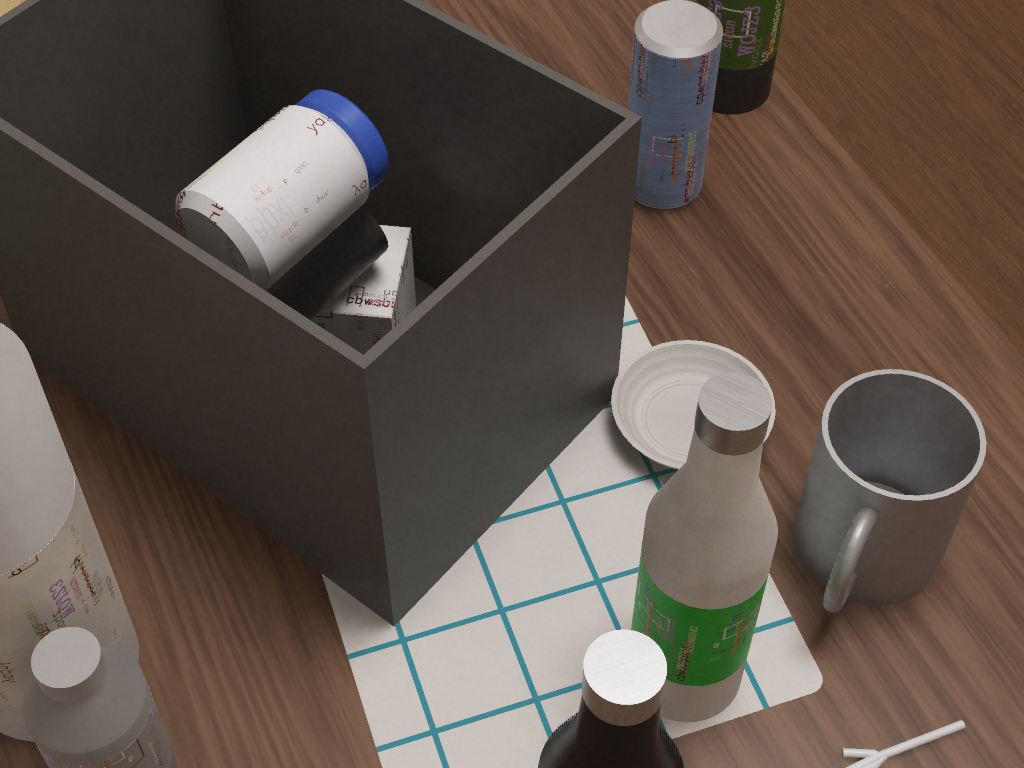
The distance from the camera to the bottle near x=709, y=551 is 0.677 m.
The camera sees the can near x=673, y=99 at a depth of 0.940 m.
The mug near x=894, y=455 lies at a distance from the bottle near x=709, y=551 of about 0.223 m.
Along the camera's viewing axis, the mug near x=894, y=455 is 0.858 m out.
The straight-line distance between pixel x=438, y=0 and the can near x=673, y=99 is 0.284 m.
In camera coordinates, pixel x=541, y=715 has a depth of 0.797 m.
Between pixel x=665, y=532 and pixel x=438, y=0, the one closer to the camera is pixel x=665, y=532.
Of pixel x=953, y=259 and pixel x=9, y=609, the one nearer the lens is pixel x=9, y=609.
